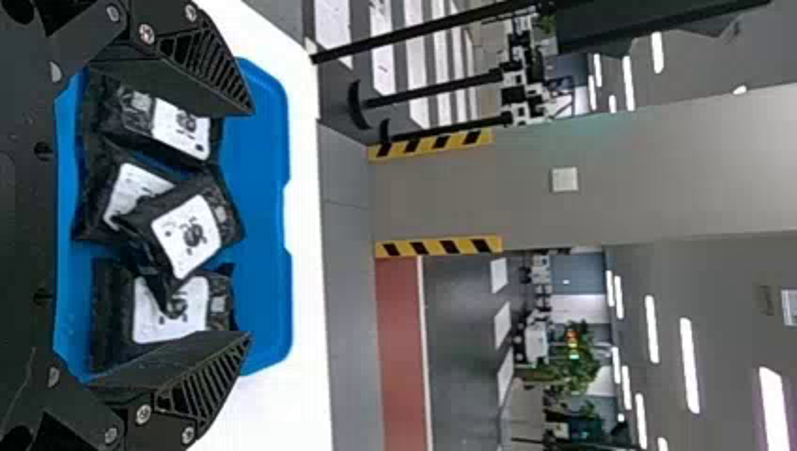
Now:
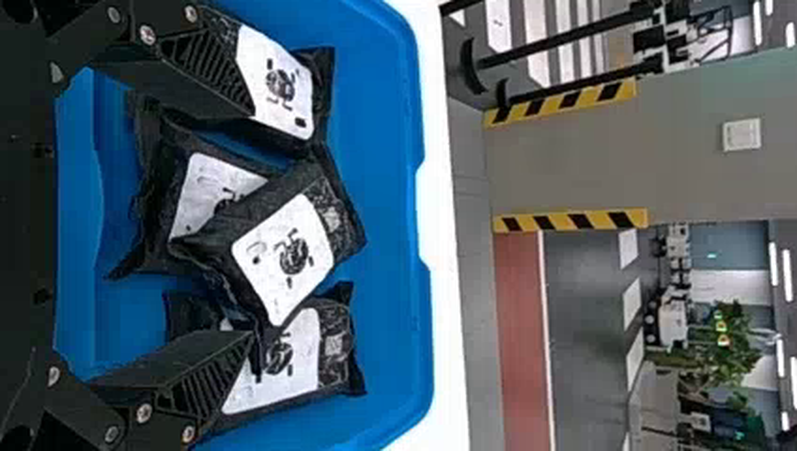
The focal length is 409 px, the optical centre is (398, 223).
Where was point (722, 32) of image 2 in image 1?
[567, 96]
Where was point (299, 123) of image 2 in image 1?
[199, 148]
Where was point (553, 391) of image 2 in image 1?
[431, 407]
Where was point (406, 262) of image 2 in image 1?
[275, 251]
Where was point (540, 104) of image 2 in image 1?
[416, 143]
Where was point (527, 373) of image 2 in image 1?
[406, 390]
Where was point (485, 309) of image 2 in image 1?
[367, 328]
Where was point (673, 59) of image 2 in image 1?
[533, 113]
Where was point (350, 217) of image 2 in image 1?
[234, 215]
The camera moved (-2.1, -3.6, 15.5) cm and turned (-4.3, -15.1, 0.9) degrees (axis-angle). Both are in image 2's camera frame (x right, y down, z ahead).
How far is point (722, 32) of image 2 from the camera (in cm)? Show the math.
In image 1: (567, 96)
Lens distortion: small
Corrected for the turn = (567, 96) rotated by (4.3, 15.1, -0.9) degrees = (718, 32)
Disparity in x = 718 - 722 = -4 px, too small to triangulate
Depth by eye: about 888.6 cm
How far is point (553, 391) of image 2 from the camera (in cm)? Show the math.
In image 1: (431, 407)
Lens distortion: small
Corrected for the turn = (431, 407) rotated by (4.3, 15.1, -0.9) degrees = (545, 379)
Disparity in y = 379 - 391 = -12 px
Pixels from centre = 379 - 223 = 156 px
Depth = (focal length * move down - pixels from centre * move ahead) / disparity = (409 * (-3.6) - 156 * 15.5) / (-12) = (-1472.4 - 2418) / (-12) = -3890.4 / (-12) = 324.2 cm
